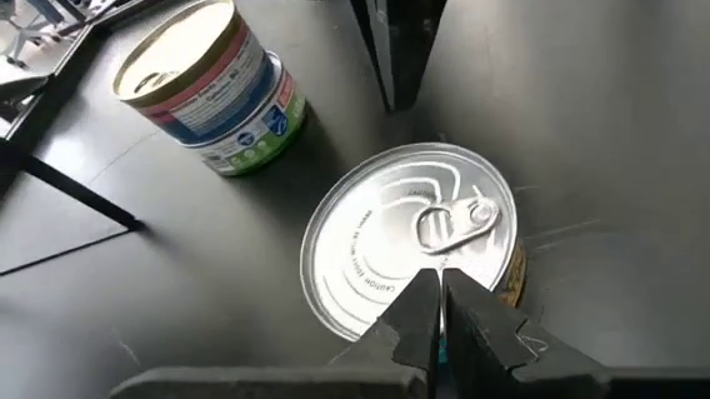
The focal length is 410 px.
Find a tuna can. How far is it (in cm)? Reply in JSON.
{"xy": [201, 79], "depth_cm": 21.2}
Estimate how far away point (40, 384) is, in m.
0.23
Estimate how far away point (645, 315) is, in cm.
13.7
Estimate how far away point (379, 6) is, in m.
0.16
